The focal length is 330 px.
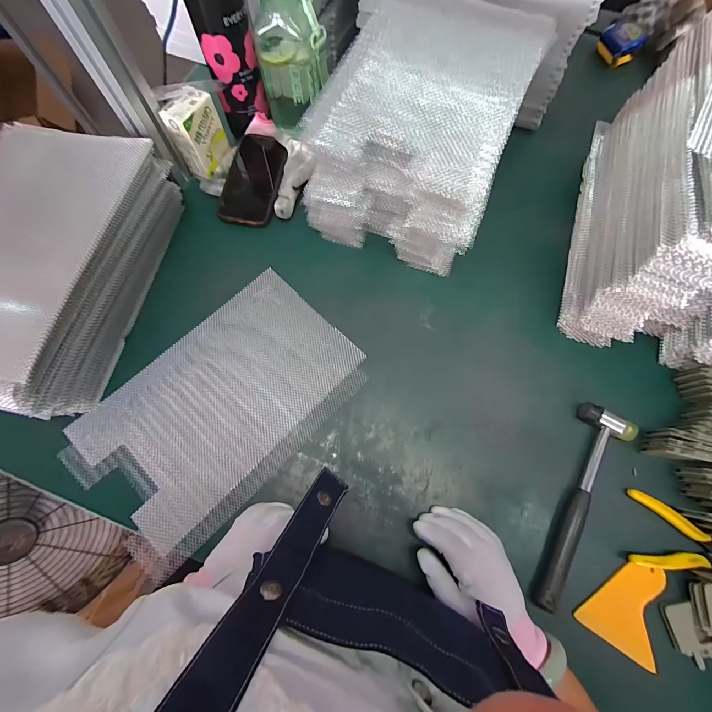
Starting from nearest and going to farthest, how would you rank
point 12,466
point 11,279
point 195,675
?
1. point 195,675
2. point 11,279
3. point 12,466

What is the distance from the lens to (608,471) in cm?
39.0

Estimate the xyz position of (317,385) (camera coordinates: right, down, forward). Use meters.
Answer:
(-0.051, 0.039, 0.425)

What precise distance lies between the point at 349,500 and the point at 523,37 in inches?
21.95

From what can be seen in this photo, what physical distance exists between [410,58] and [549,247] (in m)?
0.32

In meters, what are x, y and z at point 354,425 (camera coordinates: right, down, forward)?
(-0.002, 0.088, 0.413)

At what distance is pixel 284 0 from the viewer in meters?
0.40

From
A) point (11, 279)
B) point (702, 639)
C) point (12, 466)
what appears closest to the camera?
point (702, 639)

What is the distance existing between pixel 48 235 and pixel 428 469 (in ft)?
2.14

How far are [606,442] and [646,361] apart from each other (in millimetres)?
137

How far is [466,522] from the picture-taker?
35.0 cm

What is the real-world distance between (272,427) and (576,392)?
397 mm

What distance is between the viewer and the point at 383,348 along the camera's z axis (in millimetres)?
447

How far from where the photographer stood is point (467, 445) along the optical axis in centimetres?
40.8

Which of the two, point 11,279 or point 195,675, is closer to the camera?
point 195,675

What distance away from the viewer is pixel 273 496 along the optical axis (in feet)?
1.26

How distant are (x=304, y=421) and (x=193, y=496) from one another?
151 millimetres

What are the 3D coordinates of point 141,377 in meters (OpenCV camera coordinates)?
(-0.278, 0.028, 0.424)

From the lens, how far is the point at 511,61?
13.93 inches

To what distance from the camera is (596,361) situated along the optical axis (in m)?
0.44

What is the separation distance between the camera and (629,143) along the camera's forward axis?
43.2 cm

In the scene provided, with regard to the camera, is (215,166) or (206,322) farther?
(215,166)

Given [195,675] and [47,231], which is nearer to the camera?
[195,675]
